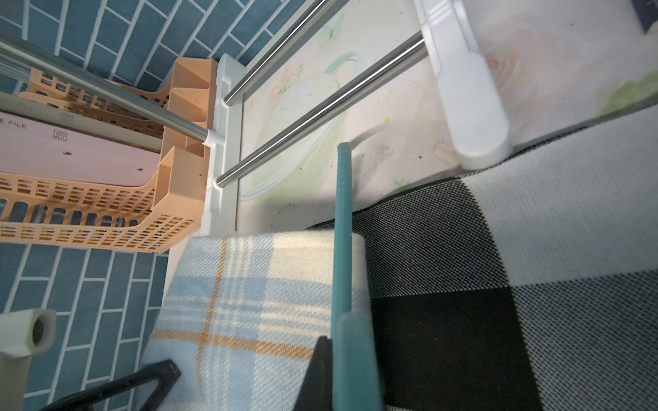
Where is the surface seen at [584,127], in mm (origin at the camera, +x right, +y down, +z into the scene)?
(155, -50, 141)

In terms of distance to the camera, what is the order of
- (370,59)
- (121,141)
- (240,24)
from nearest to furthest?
1. (370,59)
2. (121,141)
3. (240,24)

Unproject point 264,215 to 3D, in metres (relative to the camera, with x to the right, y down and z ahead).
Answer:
(-0.100, 0.003, 0.343)

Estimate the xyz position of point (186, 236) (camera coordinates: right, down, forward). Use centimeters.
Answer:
(-32.1, 4.8, 50.8)

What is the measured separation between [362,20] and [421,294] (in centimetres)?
32.1

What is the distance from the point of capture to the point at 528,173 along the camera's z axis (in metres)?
0.15

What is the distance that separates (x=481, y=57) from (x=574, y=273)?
0.14 metres

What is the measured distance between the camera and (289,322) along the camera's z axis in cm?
17.8

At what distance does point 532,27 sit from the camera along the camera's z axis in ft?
0.58

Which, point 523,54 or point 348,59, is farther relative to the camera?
point 348,59

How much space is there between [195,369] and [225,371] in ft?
0.10

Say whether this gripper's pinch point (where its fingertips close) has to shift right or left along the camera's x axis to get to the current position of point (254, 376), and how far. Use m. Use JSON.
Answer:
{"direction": "left", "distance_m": 0.060}

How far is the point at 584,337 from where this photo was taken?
12.3cm

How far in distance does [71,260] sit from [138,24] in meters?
0.47

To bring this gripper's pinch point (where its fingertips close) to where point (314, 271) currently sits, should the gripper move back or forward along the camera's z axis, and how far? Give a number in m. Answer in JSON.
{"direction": "forward", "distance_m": 0.084}

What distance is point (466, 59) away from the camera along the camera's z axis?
0.515ft

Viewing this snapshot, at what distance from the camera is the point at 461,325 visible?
15.7 cm

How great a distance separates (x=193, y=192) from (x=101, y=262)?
35.5cm

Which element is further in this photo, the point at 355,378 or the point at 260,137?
the point at 260,137

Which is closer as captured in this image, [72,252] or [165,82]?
[72,252]

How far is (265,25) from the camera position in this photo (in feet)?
1.52

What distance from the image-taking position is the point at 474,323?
15.3 cm

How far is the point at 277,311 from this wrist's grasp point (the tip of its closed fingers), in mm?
104

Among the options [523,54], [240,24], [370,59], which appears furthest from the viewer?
[240,24]

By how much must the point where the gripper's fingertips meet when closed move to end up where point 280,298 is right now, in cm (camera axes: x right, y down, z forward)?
(-4.2, 1.4, 9.4)

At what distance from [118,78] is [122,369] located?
614mm

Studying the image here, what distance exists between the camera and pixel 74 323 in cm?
47.0
